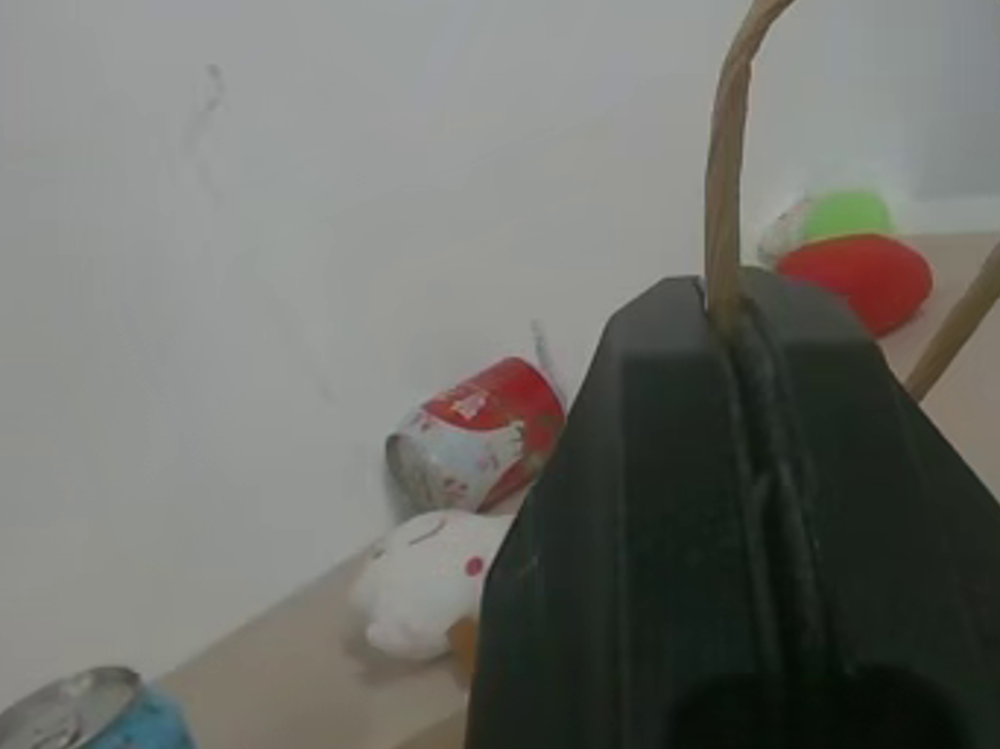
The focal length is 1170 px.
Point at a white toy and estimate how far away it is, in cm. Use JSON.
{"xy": [422, 580], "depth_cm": 47.6}
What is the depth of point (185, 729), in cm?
35.1
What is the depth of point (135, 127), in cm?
56.4
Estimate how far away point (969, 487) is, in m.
0.068
